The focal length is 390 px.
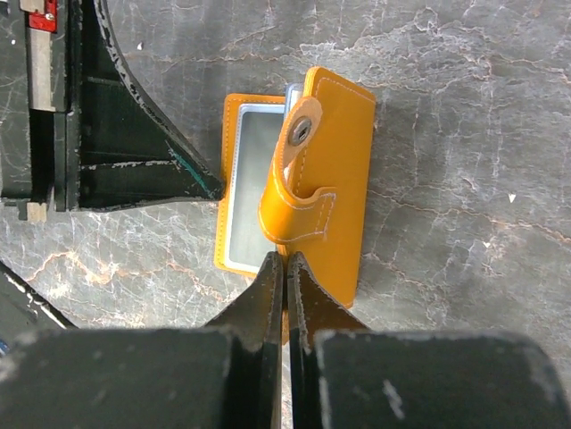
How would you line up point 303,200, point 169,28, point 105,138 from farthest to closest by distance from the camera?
point 169,28
point 105,138
point 303,200

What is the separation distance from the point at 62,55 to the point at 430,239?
17.5 cm

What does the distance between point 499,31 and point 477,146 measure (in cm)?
5.1

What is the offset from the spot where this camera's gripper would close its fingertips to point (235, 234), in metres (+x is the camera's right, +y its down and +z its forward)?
(-0.030, -0.005, 0.077)

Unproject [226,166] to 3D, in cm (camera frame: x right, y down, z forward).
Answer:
(-3.5, -2.8, 23.1)

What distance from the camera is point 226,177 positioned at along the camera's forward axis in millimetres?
231

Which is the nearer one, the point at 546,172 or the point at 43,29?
the point at 43,29

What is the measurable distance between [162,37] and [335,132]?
158 mm

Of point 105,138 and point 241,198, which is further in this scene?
point 241,198

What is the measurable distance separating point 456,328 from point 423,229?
0.165 feet

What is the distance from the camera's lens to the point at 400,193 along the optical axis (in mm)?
193

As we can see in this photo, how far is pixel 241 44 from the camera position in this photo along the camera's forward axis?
22.6 centimetres

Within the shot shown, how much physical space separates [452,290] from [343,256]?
5.6cm

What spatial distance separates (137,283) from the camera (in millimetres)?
270

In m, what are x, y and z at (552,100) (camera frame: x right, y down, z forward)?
(0.116, -0.049, 0.164)

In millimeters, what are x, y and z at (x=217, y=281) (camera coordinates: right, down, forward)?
(-42, 42, 241)

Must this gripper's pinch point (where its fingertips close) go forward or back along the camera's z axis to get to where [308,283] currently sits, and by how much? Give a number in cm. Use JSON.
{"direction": "back", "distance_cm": 4.1}

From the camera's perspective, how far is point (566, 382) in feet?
0.55

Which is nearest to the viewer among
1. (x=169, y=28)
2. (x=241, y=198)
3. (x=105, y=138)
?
(x=105, y=138)

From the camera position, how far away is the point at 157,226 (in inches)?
10.21

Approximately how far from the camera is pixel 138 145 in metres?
0.19

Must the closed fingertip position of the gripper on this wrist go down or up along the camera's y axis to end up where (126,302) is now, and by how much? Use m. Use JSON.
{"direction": "down", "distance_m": 0.045}

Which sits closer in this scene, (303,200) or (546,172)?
(303,200)

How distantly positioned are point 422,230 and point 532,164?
0.182ft

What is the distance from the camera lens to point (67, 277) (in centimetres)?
30.0

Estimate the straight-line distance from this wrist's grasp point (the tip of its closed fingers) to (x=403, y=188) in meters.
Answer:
0.08

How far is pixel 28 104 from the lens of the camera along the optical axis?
0.14 metres
